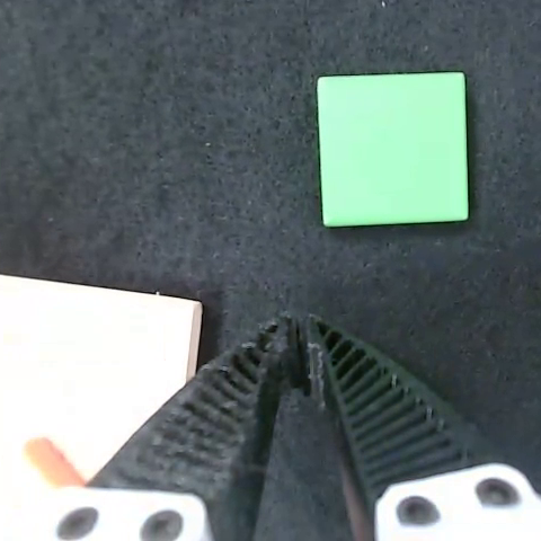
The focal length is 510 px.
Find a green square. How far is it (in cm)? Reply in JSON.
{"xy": [391, 149], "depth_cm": 12.5}
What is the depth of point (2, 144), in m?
0.133
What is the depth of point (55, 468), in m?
0.130
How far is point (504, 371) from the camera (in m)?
0.137
